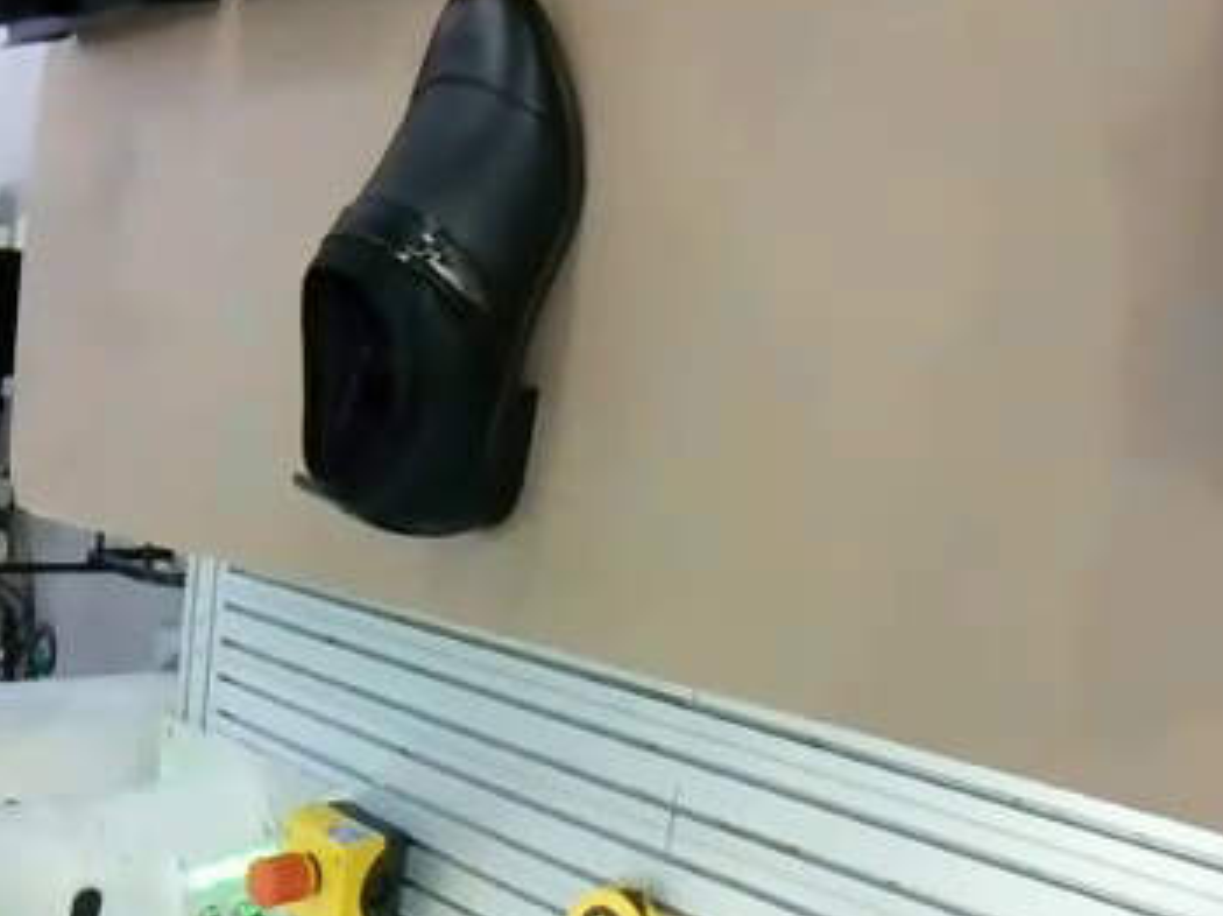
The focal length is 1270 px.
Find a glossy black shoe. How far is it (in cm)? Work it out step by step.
Pixel: (428, 277)
Edge pixels: (334, 227), (553, 272)
Size in pixels = √((553 - 334)² + (272 - 227)²) = 224 px
Real size ≈ 10.0 cm
Depth = focal length · real size / size in pixels = 1270 · 10.0 / 224 = 56.7 cm
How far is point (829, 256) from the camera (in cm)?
46.9
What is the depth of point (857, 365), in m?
0.464
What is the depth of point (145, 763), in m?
2.149
